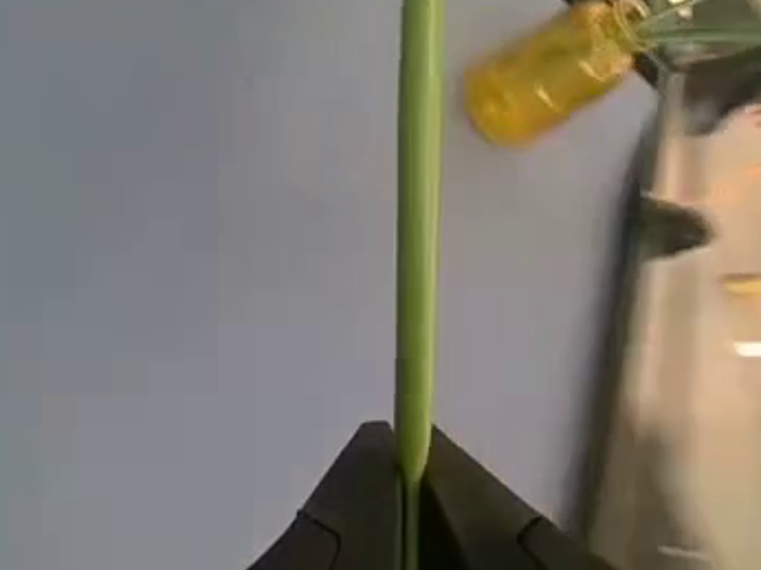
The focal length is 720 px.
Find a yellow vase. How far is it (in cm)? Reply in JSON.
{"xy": [566, 64], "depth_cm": 42.3}
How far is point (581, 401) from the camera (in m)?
0.487
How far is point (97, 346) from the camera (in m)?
0.306
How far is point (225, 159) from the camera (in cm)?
36.0
